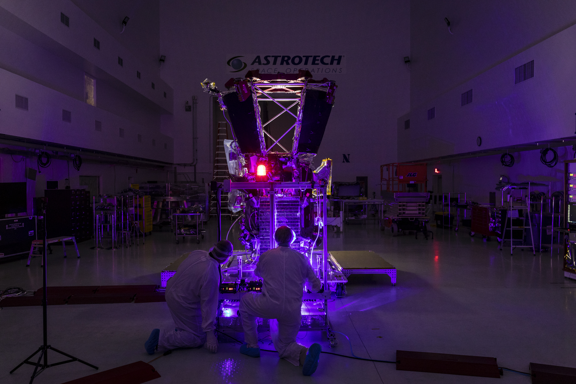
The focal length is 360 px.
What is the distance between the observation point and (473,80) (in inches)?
474

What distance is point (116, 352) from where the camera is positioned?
3.65 m

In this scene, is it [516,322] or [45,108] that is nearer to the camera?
[516,322]

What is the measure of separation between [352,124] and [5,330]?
16978 mm

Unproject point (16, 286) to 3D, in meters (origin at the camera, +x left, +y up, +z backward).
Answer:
(4.51, -1.57, -5.91)

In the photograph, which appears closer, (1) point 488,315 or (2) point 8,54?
(1) point 488,315

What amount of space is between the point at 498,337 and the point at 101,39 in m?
13.1

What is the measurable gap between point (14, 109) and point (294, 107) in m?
10.5

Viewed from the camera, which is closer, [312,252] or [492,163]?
[312,252]

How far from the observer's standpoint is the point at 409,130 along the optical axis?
57.2 feet

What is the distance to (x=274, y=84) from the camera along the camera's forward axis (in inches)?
185

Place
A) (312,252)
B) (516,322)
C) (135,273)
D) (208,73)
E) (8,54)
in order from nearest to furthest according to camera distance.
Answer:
(516,322), (312,252), (135,273), (8,54), (208,73)

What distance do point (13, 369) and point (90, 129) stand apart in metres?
8.94

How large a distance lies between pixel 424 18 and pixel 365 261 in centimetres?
1512

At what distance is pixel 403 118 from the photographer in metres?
18.2

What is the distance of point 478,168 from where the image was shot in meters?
13.5

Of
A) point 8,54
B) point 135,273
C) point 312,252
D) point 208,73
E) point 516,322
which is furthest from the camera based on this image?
point 208,73

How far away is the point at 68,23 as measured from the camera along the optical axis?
32.3ft

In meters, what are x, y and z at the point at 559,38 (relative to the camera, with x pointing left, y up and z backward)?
(-6.27, 3.55, -8.24)

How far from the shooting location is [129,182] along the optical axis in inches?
604

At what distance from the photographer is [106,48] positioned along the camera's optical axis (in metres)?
11.9

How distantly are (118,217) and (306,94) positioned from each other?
333 inches

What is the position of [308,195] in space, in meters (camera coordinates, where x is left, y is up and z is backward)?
(-0.31, -0.05, -5.27)
